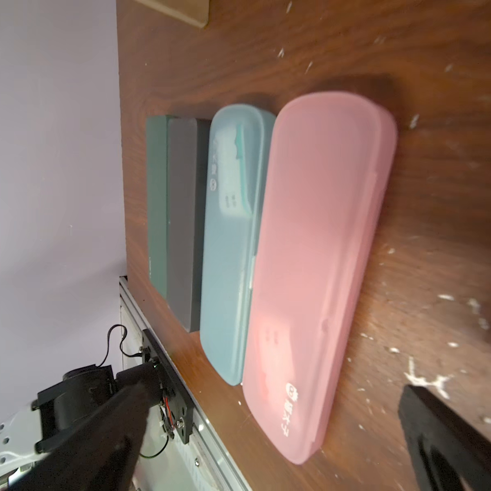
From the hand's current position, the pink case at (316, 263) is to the right.
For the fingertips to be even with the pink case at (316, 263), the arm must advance 7.4cm.
